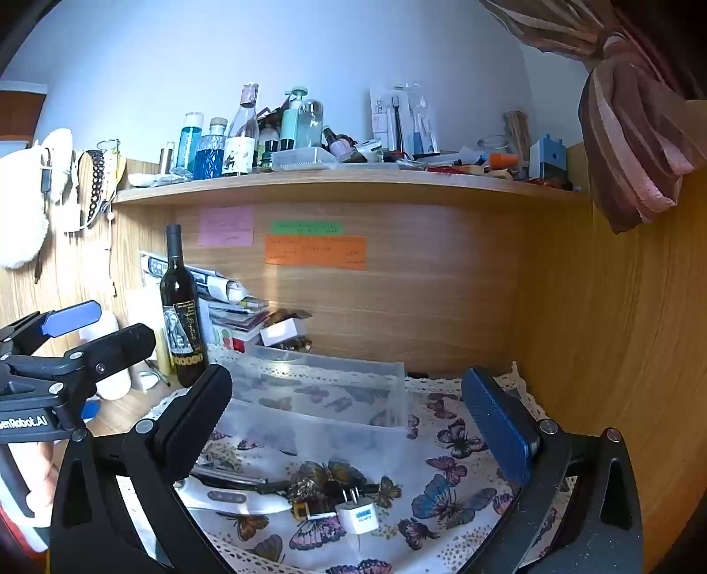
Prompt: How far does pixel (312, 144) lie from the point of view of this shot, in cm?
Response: 38.0 centimetres

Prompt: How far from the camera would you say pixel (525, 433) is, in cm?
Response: 5.7 centimetres

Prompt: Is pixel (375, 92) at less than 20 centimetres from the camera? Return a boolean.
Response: false

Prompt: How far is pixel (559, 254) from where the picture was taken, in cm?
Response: 31.5 centimetres

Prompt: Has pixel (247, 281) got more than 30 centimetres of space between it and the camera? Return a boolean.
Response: true

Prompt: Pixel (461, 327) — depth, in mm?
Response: 506 millimetres

